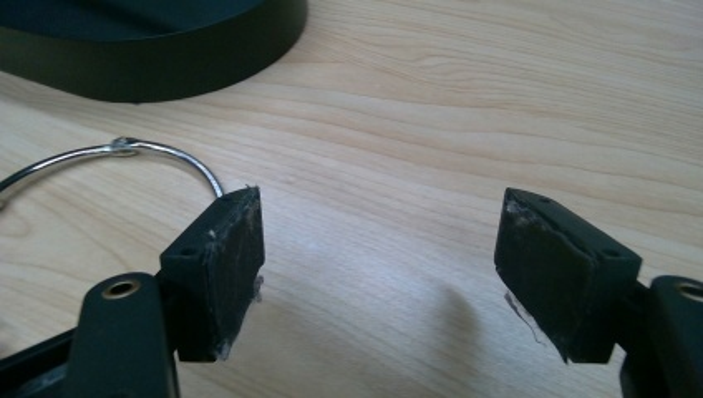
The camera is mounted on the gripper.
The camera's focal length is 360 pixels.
Q: The spot at x=168, y=284 is less than 9.7 cm from camera, true?
A: yes
Q: In terms of depth, which comes first from the camera: the spot at x=115, y=163 or the spot at x=325, y=266? Tell me briefly.
A: The spot at x=325, y=266 is closer.
Q: ok so the spot at x=436, y=368 and the spot at x=566, y=173, which one is further away from the camera in this shot
Tell me briefly.
A: The spot at x=566, y=173 is the farther one.
